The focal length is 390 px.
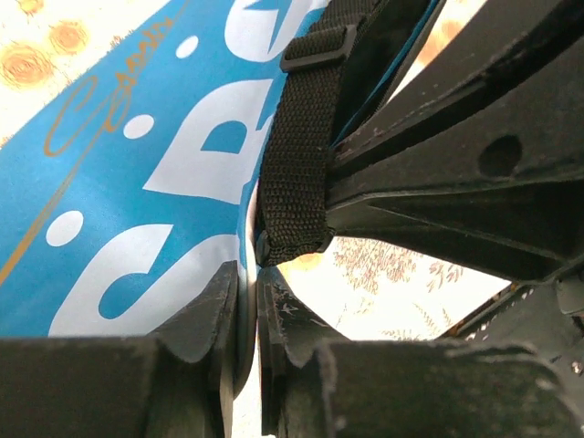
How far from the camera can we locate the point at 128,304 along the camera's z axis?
139mm

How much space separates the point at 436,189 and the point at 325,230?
0.135 ft

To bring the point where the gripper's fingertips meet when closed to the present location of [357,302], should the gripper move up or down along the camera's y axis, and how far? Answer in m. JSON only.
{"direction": "down", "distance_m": 0.047}

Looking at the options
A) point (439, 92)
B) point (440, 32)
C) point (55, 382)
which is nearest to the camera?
point (55, 382)

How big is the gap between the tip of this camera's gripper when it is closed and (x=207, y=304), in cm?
5.0

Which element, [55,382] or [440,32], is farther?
[440,32]

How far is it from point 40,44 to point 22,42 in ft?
0.041

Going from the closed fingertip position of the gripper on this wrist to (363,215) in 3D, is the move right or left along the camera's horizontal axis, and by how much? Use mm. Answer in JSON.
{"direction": "right", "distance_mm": 36}

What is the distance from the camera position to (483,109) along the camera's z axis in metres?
0.077

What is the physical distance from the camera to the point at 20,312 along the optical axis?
0.462 feet

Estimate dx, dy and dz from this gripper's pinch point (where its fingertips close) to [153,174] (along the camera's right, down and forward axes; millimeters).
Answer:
(-47, -40, 23)

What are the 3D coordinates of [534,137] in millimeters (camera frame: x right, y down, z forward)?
(38, -13, 66)

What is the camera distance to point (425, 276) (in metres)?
0.347

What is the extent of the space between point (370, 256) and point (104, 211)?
0.226 metres

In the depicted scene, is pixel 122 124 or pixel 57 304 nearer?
pixel 57 304

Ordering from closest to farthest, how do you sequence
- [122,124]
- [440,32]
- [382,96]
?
[382,96]
[122,124]
[440,32]

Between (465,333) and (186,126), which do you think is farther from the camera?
(465,333)

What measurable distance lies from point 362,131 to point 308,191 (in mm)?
22

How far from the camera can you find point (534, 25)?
70 millimetres

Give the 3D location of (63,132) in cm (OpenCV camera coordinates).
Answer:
(-11.7, -4.4, 19.0)

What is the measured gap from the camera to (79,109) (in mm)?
198

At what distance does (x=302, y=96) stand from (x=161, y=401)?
106mm

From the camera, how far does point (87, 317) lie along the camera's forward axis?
0.137 metres

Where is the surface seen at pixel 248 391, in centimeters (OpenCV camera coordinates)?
(-3.2, 12.4, 27.8)

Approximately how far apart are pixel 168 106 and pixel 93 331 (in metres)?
0.111

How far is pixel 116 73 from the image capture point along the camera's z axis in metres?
0.209

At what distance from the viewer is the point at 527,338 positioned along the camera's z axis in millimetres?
366
